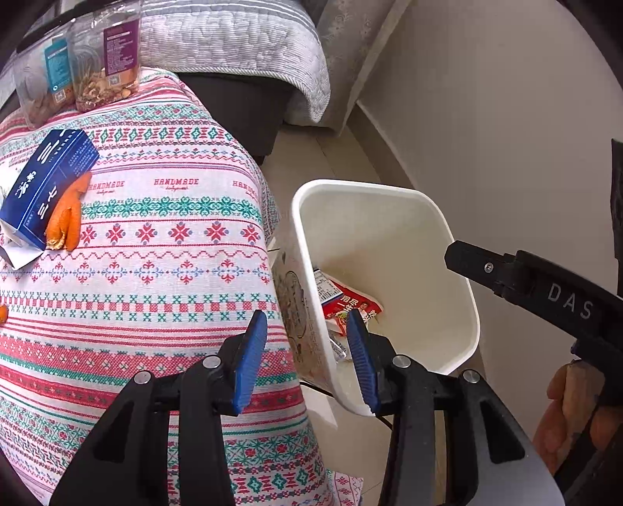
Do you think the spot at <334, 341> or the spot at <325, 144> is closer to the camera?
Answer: The spot at <334, 341>
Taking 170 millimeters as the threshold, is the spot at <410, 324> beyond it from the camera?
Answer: Yes
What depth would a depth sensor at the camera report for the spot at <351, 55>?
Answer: About 406 millimeters
